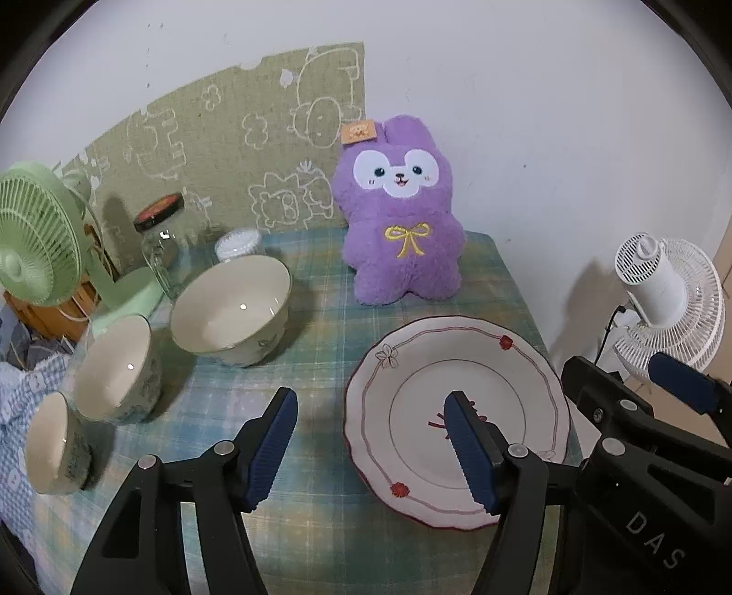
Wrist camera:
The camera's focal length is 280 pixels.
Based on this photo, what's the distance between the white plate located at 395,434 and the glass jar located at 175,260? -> 295 mm
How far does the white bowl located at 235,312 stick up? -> 69 mm
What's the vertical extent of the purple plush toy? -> 158 mm
